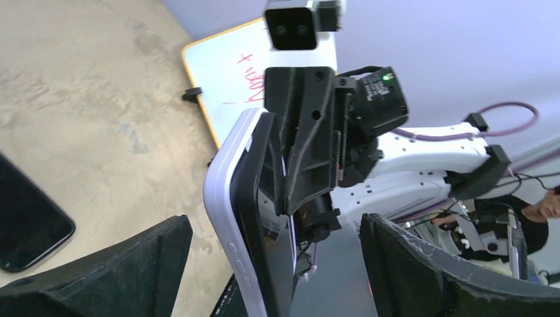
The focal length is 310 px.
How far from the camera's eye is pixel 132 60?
1.908 feet

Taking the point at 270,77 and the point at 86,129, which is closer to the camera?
the point at 270,77

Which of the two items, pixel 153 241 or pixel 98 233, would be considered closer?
pixel 153 241

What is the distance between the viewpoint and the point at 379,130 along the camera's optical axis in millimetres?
330

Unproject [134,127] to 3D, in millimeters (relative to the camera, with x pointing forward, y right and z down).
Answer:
(513, -233, -50)

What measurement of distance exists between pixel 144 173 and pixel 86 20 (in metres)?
0.29

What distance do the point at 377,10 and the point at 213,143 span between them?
433 millimetres

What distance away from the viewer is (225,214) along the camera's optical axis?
137mm

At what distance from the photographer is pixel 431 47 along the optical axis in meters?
0.65

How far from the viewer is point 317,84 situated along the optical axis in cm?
24.6

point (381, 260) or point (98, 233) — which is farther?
point (98, 233)

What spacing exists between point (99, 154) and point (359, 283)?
0.65 m

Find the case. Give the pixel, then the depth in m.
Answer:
[223,208], 0.136 m

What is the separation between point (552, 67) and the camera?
61.4cm

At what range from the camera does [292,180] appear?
0.680ft

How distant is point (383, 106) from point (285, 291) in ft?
0.68

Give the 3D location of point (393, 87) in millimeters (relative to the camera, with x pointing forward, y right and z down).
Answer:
(310, 113, -70)

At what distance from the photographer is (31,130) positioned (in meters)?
0.40
